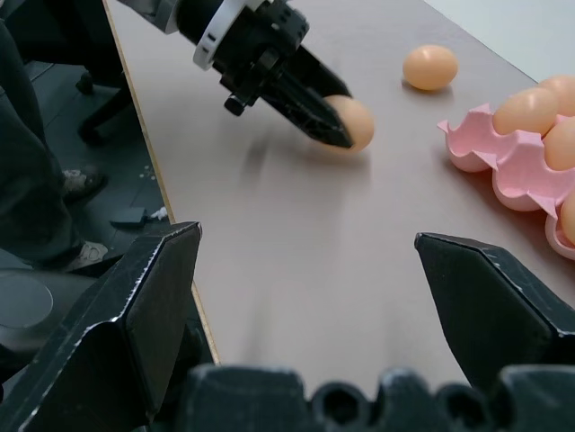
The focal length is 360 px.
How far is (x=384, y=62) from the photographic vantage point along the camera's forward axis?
37.7 centimetres

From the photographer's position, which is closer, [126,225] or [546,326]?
[546,326]

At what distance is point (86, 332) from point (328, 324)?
16.1 cm

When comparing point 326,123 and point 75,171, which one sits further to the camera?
point 75,171

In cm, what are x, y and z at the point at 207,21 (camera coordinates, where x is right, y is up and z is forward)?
(-5.0, 12.9, 23.4)

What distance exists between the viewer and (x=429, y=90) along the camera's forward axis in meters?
0.35

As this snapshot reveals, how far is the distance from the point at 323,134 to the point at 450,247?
0.19 metres

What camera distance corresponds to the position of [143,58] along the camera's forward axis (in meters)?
0.37

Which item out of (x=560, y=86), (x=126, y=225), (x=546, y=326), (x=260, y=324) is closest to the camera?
(x=546, y=326)

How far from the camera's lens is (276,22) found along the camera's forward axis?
223 millimetres

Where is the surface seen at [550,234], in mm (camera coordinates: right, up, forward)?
(165, -12, 216)

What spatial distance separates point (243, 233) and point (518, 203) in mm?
183

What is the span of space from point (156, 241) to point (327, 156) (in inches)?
8.85

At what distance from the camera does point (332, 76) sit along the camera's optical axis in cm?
27.3

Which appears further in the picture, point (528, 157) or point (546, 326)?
point (528, 157)

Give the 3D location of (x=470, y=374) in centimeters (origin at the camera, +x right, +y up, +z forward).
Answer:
(4.2, -3.6, 7.9)

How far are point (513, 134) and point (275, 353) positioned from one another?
0.23m

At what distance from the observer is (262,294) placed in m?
0.21

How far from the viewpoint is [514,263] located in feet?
0.23

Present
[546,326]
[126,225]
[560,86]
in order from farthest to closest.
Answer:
1. [126,225]
2. [560,86]
3. [546,326]

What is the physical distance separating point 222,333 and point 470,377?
141 millimetres

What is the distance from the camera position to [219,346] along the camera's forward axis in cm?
19.0

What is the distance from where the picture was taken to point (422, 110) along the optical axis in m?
0.33
